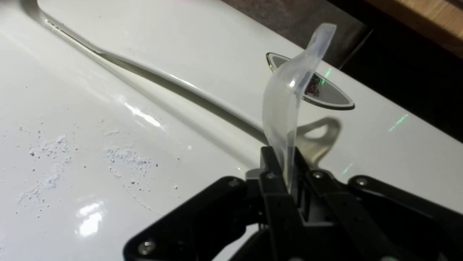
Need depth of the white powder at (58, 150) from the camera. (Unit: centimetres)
22.0 centimeters from the camera.
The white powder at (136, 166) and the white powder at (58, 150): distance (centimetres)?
About 7.0 centimeters, straight-line.
